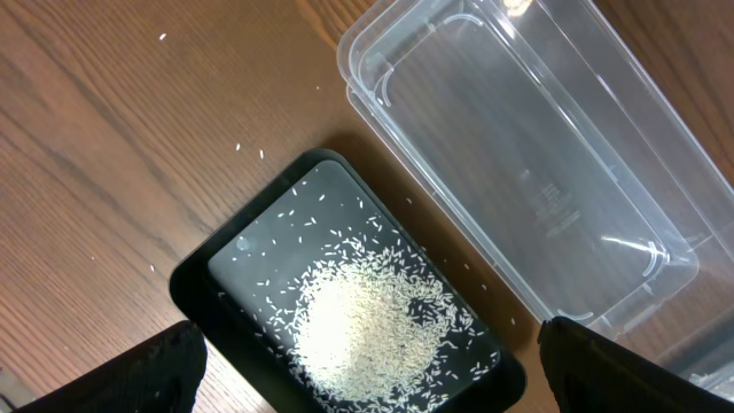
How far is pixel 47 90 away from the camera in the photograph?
330 millimetres

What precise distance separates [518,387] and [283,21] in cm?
36.9

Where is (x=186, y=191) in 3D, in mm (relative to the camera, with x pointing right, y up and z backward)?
(-166, 15, -337)

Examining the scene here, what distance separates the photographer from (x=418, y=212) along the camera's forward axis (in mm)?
331

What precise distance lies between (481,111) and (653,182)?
0.162 metres

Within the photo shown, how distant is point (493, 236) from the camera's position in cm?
33.1

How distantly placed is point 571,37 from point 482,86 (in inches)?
3.27

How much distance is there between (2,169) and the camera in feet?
1.118

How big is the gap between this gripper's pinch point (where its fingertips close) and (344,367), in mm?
283

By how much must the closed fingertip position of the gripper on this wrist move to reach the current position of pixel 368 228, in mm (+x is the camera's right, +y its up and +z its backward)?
(0, 14, -238)

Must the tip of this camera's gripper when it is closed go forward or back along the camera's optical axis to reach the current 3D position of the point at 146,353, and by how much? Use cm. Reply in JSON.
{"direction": "back", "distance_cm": 2.2}

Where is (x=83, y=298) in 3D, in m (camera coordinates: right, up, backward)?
(-0.276, -0.088, -0.355)

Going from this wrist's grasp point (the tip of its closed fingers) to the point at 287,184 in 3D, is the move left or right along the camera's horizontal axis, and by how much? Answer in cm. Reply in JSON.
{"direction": "left", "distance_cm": 7.2}

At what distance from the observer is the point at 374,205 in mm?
331

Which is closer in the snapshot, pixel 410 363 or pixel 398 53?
pixel 398 53

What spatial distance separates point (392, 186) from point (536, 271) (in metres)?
0.150

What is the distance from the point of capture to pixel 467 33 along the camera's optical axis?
30.9cm

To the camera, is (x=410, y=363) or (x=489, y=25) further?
(x=410, y=363)

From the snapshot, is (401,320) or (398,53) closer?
(398,53)

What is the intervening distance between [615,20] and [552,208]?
0.163 meters

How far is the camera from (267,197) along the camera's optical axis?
13.09 inches

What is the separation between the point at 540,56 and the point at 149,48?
1.101ft

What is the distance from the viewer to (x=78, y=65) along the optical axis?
326 mm

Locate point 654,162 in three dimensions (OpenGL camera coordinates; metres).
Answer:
(0.245, 0.039, -0.317)

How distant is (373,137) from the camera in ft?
1.064
